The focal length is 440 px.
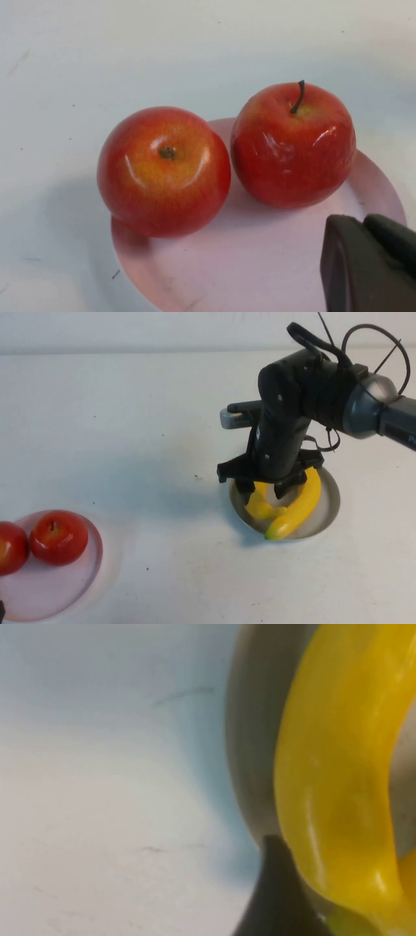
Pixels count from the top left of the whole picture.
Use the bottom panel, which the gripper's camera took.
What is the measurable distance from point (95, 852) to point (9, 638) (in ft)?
0.325

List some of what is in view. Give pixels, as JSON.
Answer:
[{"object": "banana", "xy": [339, 750]}]

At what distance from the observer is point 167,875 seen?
0.209 meters

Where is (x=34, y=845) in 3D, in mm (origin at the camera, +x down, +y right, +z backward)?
(31, -82, -207)

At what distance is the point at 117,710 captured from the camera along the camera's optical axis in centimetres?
18.7

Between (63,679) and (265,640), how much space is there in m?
0.084

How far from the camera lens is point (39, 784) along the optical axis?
7.79 inches

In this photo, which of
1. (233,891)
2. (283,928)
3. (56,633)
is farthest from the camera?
(233,891)

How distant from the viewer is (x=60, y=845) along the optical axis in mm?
206

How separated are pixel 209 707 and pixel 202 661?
0.060 ft

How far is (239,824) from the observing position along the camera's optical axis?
0.196m

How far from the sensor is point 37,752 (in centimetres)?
19.3

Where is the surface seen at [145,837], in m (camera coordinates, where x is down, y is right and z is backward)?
(0.027, -0.029, -0.203)

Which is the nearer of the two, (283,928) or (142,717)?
(283,928)

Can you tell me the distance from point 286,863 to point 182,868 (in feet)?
0.384

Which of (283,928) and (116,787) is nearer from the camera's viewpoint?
(283,928)

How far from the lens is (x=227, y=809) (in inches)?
7.62

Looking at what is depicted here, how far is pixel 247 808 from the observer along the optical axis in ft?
0.620
